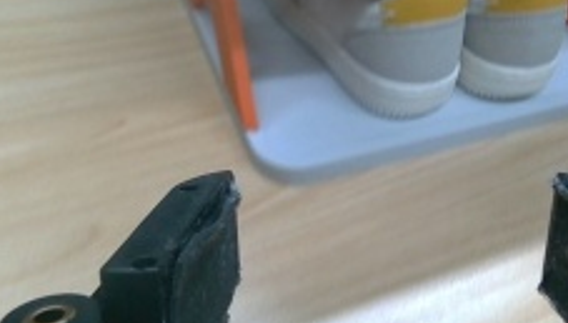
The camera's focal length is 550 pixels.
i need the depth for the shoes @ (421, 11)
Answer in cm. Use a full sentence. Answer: The z-distance from the camera to the shoes @ (421, 11) is 25.3 cm.
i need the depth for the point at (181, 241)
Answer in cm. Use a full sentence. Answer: The z-distance from the camera to the point at (181, 241) is 7.8 cm.
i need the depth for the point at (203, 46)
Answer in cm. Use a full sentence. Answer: The z-distance from the camera to the point at (203, 46) is 32.1 cm.
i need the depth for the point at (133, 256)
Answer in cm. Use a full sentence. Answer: The z-distance from the camera to the point at (133, 256) is 7.4 cm.
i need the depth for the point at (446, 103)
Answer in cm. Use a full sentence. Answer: The z-distance from the camera to the point at (446, 103) is 29.4 cm.
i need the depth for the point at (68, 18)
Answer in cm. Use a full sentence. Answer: The z-distance from the camera to the point at (68, 18) is 34.2 cm.
